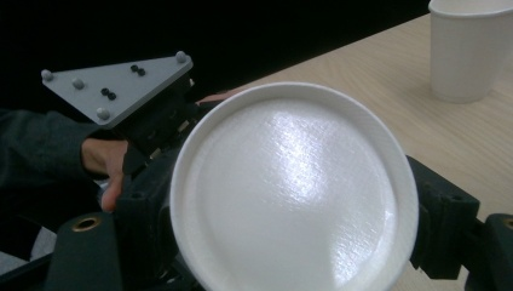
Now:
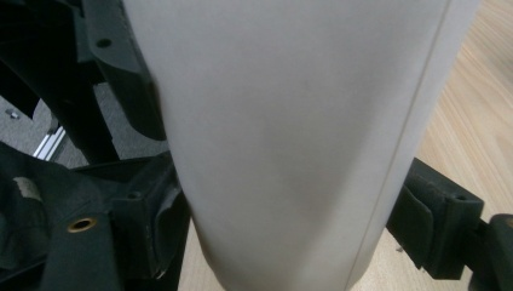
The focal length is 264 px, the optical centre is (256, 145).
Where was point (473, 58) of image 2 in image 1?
[384, 97]
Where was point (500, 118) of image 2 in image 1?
[414, 140]
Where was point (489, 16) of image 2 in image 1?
[386, 59]
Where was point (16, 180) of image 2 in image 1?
out of view
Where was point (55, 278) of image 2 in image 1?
on the gripper
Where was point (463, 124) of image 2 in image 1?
hidden
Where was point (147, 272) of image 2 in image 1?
on the gripper
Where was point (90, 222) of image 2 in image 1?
on the gripper
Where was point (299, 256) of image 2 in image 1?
out of view
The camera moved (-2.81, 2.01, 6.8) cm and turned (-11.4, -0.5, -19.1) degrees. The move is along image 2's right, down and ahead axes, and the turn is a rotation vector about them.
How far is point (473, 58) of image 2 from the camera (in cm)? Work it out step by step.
Same point in image 1: (384, 97)
Lens distortion: small
Without the rotation = (384, 97) rotated by (11.4, 0.5, 19.1) degrees = (410, 89)
Shift in x = 410 − 473 = -63 px
Pixels from centre = 410 − 256 = 154 px
Depth = (focal length × move right − pixels from centre × move ahead) ÷ shift = (264 × (-2.81) − 154 × 6.8) ÷ (-63) = (-741.84 − 1047.2) ÷ (-63) = -1789.04 ÷ (-63) = 28.4 cm
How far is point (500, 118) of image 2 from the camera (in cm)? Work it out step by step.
Same point in image 1: (414, 140)
Lens distortion: small
Without the rotation = (414, 140) rotated by (11.4, 0.5, 19.1) degrees = (419, 141)
Shift in x = 419 − 500 = -81 px
Pixels from centre = 419 − 256 = 163 px
Depth = (focal length × move right − pixels from centre × move ahead) ÷ shift = (264 × (-2.81) − 163 × 6.8) ÷ (-81) = (-741.84 − 1108.4) ÷ (-81) = -1850.24 ÷ (-81) = 22.8 cm
